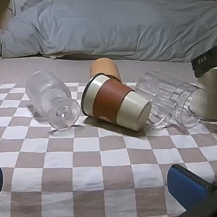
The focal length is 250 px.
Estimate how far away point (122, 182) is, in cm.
31.1
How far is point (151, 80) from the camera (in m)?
0.47
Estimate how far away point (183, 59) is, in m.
1.15
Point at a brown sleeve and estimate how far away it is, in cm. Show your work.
Location: (113, 102)
Endpoints: (102, 117), (119, 81)
Size in pixels = sqrt((119 - 102)^2 + (117 - 81)^2) = 40 px
True size: about 6.9 cm
Depth = focal length * true size / size in pixels = 250 * 6.9 / 40 = 43.1 cm
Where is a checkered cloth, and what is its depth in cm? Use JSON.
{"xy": [86, 165], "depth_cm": 33.7}
